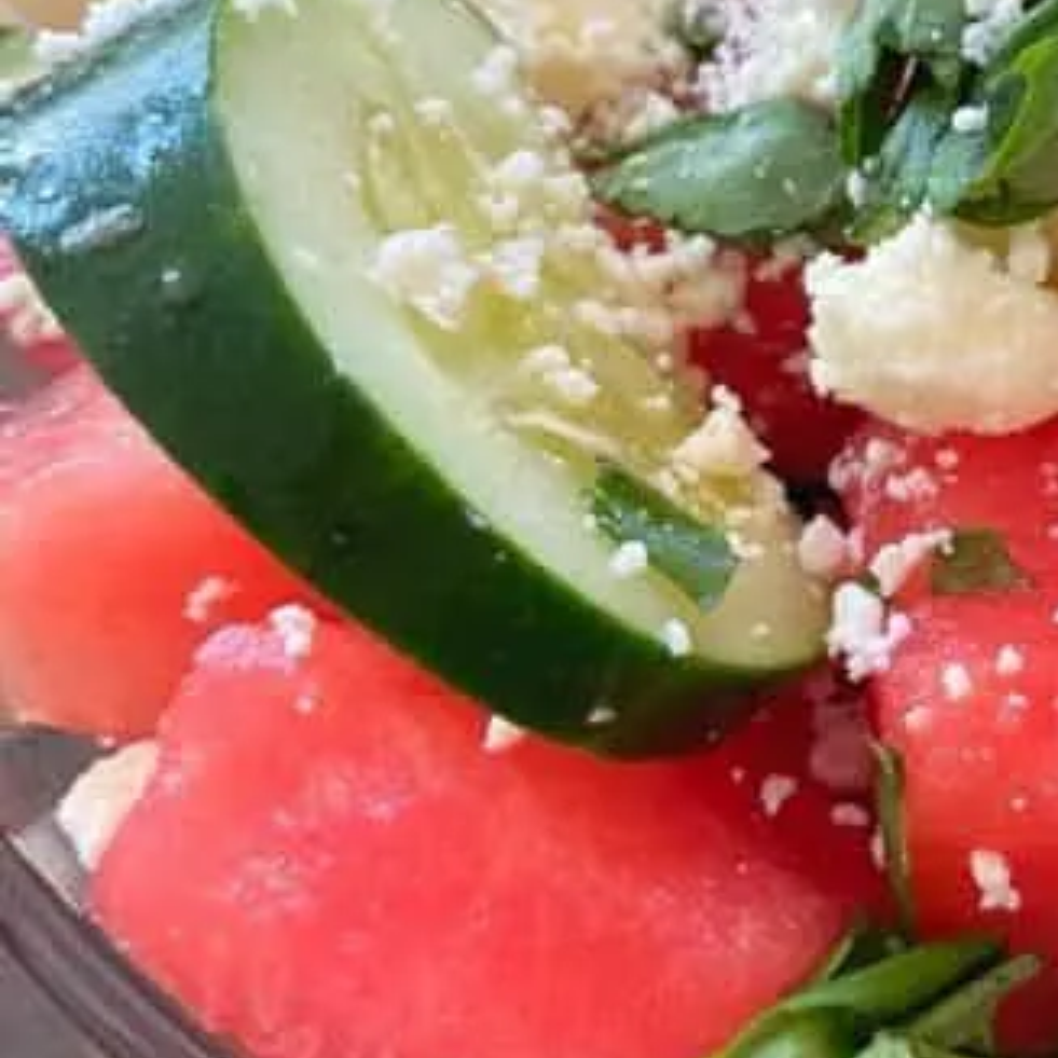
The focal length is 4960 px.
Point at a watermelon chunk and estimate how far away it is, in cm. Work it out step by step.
Location: (470, 923)
Edges: (140, 800), (749, 1017)
Apparent size = sqrt((749 - 140)^2 + (1017 - 800)^2) = 647 px
Real size: about 3.6 cm
Depth = focal length * real size / apparent size = 4960 * 3.6 / 647 = 27.6 cm
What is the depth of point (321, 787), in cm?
27.7
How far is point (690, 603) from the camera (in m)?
0.28
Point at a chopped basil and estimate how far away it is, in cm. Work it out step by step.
Location: (736, 176)
Edges: (596, 182), (842, 169)
Apparent size = sqrt((842 - 596)^2 + (182 - 169)^2) = 246 px
Real size: about 1.4 cm
Depth = focal length * real size / apparent size = 4960 * 1.4 / 246 = 28.2 cm
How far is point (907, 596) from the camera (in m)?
0.28
